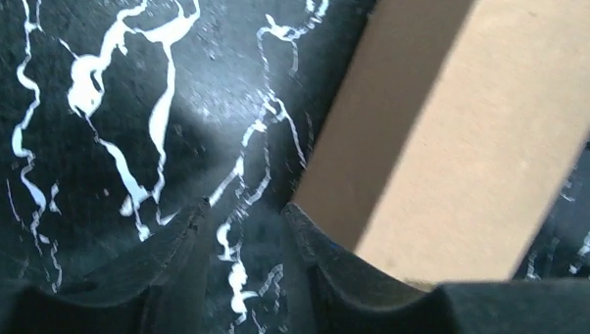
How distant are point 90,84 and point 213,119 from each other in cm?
4.7

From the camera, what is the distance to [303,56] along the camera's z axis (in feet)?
0.566

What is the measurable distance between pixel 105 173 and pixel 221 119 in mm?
49

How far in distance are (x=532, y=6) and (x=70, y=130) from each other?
0.532ft

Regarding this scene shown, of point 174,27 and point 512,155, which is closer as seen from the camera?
point 174,27

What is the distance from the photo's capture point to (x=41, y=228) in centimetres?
14.6

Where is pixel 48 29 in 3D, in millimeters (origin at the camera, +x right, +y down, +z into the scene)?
(-78, -43, 125)

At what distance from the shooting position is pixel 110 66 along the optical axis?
0.138 m

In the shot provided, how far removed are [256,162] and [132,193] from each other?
53 millimetres

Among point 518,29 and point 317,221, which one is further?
point 317,221

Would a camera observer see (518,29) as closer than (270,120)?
Yes

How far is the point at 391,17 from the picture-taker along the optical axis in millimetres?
168

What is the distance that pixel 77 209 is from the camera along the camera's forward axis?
0.151 meters

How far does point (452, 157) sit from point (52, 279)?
0.517 feet

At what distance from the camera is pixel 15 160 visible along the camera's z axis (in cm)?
13.4

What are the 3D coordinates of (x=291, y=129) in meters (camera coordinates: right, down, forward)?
(-0.002, -0.016, 0.183)

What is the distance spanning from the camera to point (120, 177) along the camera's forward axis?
154 mm

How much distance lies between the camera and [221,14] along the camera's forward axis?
150 mm

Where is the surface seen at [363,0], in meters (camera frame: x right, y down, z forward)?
(0.028, -0.069, 0.176)

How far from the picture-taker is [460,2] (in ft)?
0.463

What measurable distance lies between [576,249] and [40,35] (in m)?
0.393
